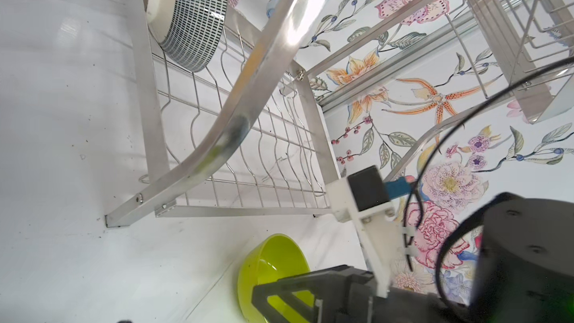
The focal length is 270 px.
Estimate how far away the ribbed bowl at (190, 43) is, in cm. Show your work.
True size ≈ 4.5 cm
Edge pixels: (174, 8), (224, 14)
Size in pixels = sqrt((224 - 174)^2 + (14 - 8)^2) = 50 px
Depth = focal length * true size / size in pixels = 270 * 4.5 / 50 = 24.3 cm
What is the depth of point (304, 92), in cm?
55.6
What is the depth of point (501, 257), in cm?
12.7
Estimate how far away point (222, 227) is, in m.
0.331
